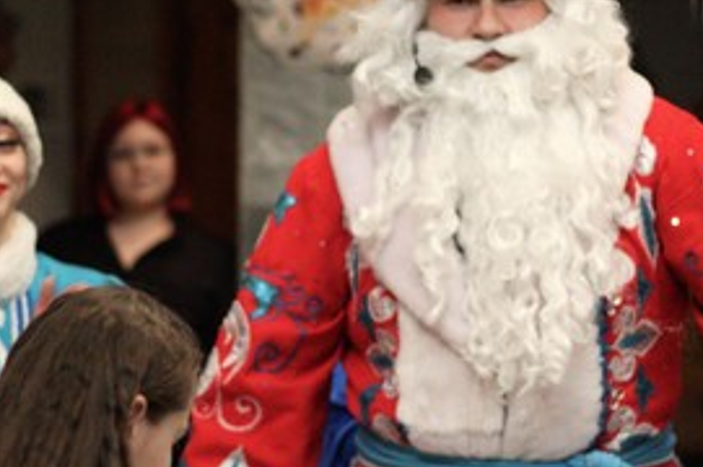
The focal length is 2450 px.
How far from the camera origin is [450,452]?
3317 mm

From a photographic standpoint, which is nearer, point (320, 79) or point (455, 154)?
point (455, 154)

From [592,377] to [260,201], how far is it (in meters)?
1.62

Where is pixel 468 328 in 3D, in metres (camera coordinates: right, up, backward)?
(0.15, -0.13, -3.26)

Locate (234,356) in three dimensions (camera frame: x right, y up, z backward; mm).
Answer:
(-164, -173, -3445)

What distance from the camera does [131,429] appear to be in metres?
2.55

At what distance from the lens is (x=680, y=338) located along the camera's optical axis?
3402mm

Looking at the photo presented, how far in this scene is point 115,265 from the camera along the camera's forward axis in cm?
534

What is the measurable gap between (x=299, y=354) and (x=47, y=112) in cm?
436

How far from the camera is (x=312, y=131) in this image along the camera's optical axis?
4737mm

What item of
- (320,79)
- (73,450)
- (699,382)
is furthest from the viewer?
(699,382)

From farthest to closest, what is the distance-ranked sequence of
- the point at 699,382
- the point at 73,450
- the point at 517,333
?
the point at 699,382
the point at 517,333
the point at 73,450

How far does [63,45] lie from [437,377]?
4652mm

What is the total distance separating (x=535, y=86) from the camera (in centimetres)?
334

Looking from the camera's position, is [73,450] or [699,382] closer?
[73,450]

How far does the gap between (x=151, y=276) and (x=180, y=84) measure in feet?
9.94

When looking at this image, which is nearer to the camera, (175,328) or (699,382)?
(175,328)

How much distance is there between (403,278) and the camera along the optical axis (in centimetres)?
332

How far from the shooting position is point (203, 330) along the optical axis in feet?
17.3

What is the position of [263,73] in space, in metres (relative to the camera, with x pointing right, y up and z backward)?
(-0.17, 0.31, -4.78)

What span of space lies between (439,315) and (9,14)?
14.6 feet

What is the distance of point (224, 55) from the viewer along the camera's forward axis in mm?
8346

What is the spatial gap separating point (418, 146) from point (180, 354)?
2.86 ft
